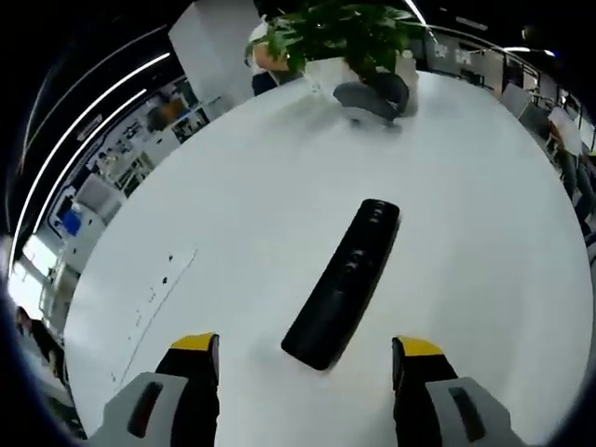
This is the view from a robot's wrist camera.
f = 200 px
which of the round white table at x=234, y=233 and the long black remote control at x=342, y=282 does the camera see from farther away
the round white table
distance from the round white table at x=234, y=233 to the long black remote control at x=342, y=282? Use millimetres.
141 mm
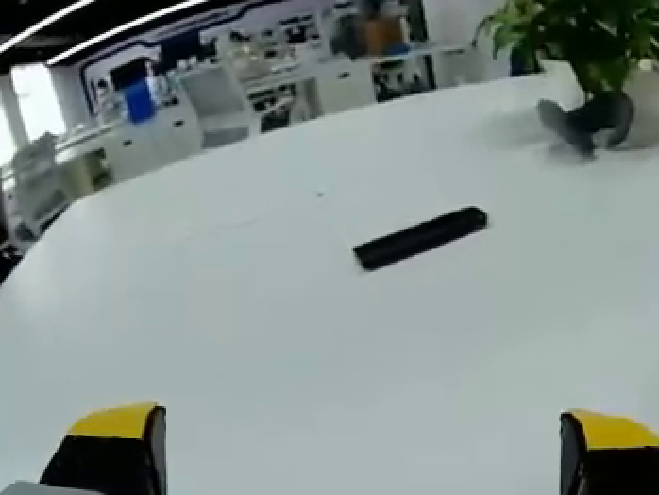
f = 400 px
which of the big white table at x=310, y=371 and pixel x=367, y=203 does the camera see from farther away
pixel x=367, y=203
distance from the black remote control at x=420, y=240 to the big white table at x=310, y=371? Use millimetres.
186 mm
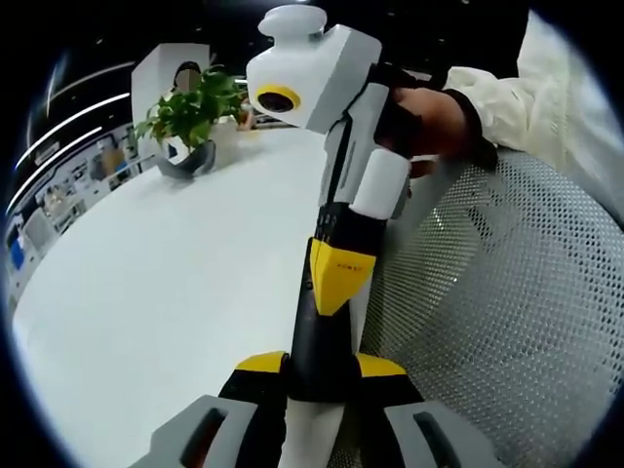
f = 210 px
which of pixel x=227, y=340 and the black remote control at x=316, y=342 does the camera see from farther away
pixel x=227, y=340
distance from the black remote control at x=316, y=342 to pixel x=152, y=321? Use millimetres.
154 mm
